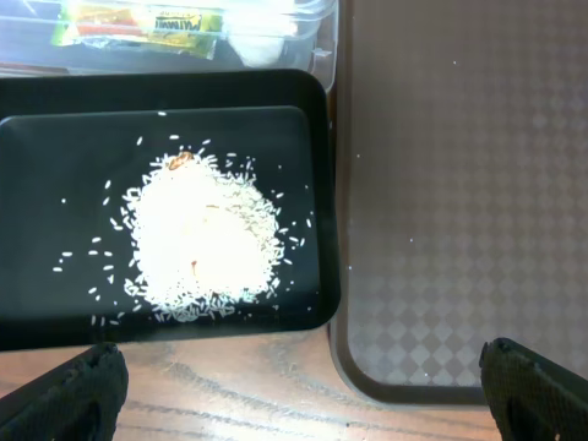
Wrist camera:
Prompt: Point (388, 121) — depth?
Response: Estimated at 32.9 cm.

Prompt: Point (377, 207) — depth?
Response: Estimated at 31.6 cm.

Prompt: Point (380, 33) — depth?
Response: Estimated at 34.3 cm.

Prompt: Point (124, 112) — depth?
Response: Estimated at 32.0 cm.

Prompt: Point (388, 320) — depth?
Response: Estimated at 30.0 cm.

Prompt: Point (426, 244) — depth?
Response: Estimated at 31.2 cm.

